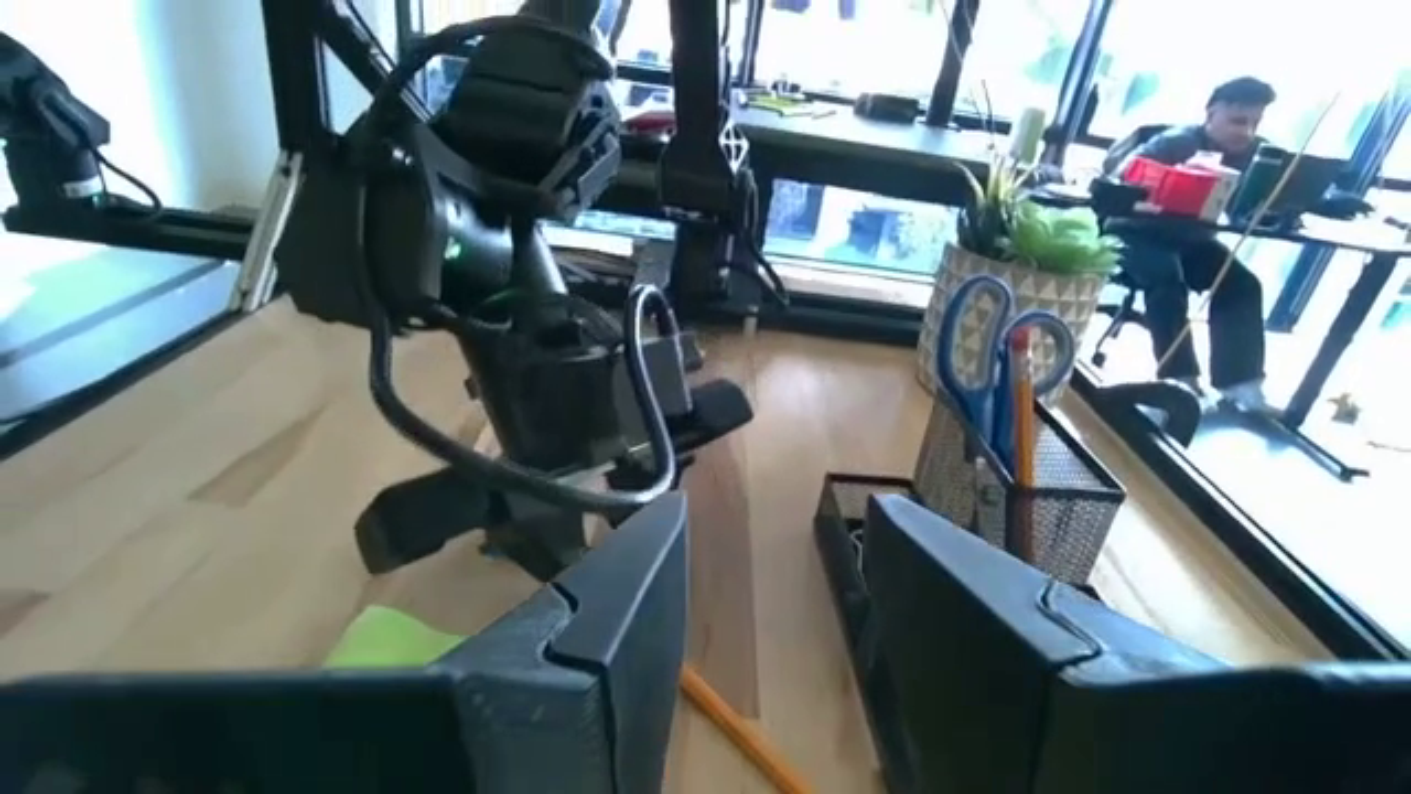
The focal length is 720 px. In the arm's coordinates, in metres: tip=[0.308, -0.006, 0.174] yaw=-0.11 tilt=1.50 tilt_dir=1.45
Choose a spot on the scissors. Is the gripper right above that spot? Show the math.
Scissors: pixel (982, 296)
Where the gripper would land: below the picture
Gap right in the picture ≈ 0.135 m
Gap up in the picture ≈ 0.275 m
Picture right, in the arm's axes = (cos(yaw), sin(yaw)) = (cos(-0.11), sin(-0.11)) = (0.994, -0.110)
Picture up, in the arm's axes = (-sin(yaw), cos(yaw)) = (0.110, 0.994)
Move = gap right × picture right + gap up × picture up = 0.135 × (0.994, -0.110) + 0.275 × (0.110, 0.994) = (0.164, 0.259) m
Goal = tip + move = (0.308, -0.006) + (0.164, 0.259) = (0.472, 0.253) m
Distance to move = √(0.164² + 0.259²) = 0.307 m
Lined up (within 0.02 m)? 0.307 ≥ 0.02, so no
